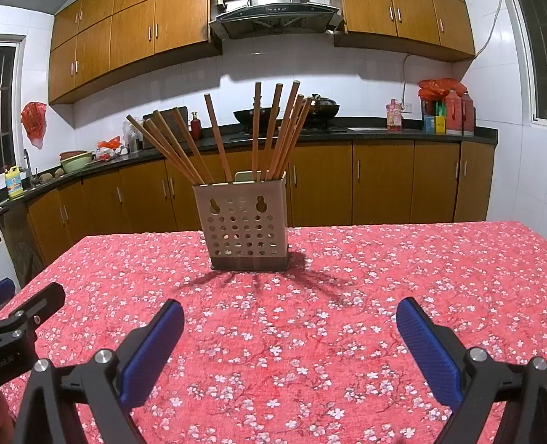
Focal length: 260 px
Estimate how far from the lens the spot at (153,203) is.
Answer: 1.57 m
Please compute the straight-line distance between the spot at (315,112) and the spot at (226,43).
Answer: 0.98 m
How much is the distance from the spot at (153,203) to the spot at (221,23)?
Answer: 1.28 m
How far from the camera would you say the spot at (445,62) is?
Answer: 1.59 m
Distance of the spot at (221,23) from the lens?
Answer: 1.31 m
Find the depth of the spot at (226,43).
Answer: 1.68 m
